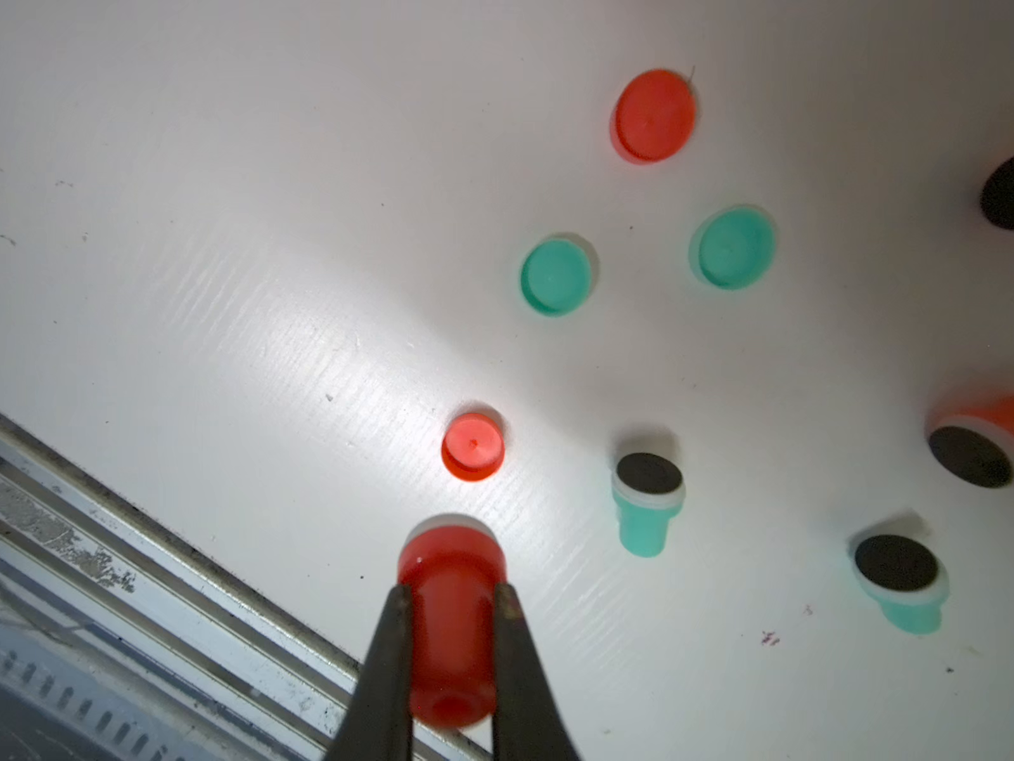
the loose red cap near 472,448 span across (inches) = 1.1
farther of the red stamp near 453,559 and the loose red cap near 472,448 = loose red cap
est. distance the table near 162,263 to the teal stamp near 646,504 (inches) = 8.2
